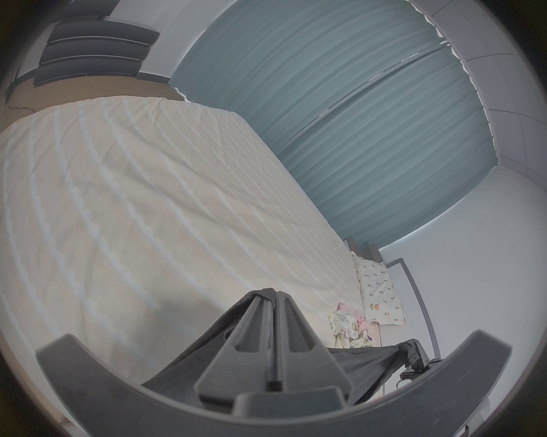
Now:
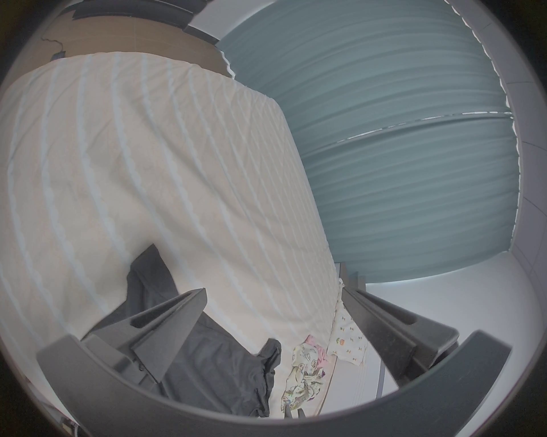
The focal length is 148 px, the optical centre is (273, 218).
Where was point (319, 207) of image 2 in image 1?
[308, 193]
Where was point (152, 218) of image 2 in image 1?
[163, 201]
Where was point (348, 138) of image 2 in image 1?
[309, 123]
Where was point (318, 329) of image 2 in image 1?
[346, 297]
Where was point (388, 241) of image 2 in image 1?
[382, 201]
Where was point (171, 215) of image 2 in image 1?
[178, 198]
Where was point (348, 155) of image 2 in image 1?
[315, 138]
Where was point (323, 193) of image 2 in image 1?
[306, 179]
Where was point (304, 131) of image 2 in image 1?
[270, 131]
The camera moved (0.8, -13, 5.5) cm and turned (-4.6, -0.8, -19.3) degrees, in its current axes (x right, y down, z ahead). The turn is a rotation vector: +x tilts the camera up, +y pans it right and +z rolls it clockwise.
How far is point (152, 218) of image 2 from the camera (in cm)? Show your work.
Match in image 1: (163, 201)
Lens distortion: too large to triangulate
Estimated depth ≈ 20.8 cm
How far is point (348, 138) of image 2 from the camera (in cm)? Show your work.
Match in image 1: (309, 123)
Lens distortion: too large to triangulate
Estimated depth ≈ 105.9 cm
